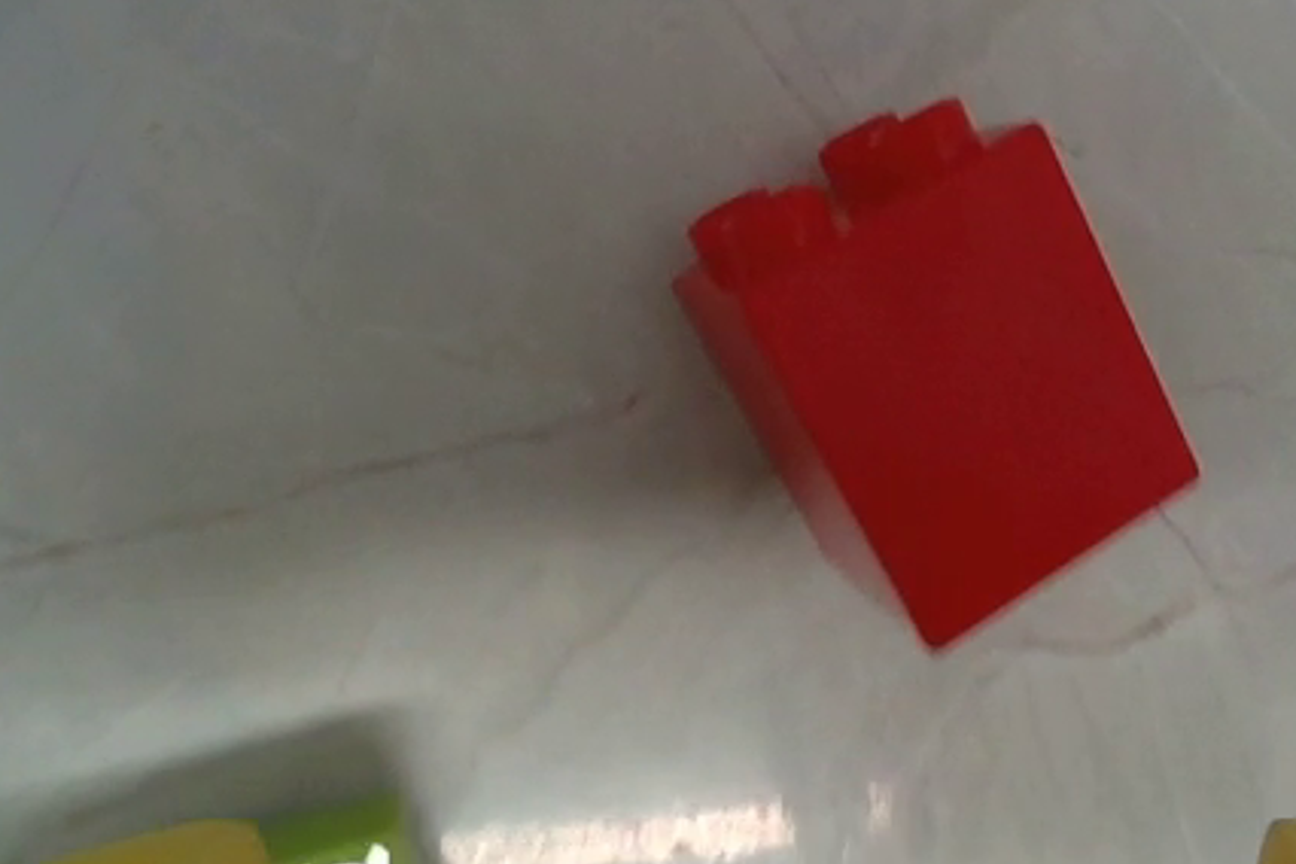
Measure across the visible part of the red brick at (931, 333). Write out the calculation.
Physical size ≈ 4.9 cm
Edges: (825, 150), (1066, 566)
Size in pixels = sqrt((1066 - 825)^2 + (566 - 150)^2) = 481 px
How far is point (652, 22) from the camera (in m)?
0.12
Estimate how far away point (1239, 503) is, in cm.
15.3
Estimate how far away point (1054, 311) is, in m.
0.11
